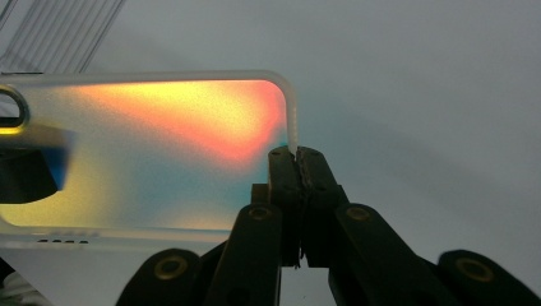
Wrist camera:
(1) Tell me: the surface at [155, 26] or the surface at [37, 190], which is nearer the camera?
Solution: The surface at [37, 190].
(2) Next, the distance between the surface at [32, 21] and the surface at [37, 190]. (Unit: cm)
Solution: About 21 centimetres.
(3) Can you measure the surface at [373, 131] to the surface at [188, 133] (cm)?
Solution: About 13 centimetres.
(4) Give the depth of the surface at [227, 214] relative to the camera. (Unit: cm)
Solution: About 17 centimetres.
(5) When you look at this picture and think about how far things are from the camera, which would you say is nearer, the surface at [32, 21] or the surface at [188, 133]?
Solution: The surface at [188, 133].
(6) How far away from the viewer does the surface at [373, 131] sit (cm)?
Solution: About 21 centimetres.
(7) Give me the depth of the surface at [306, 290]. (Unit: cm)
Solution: About 21 centimetres.
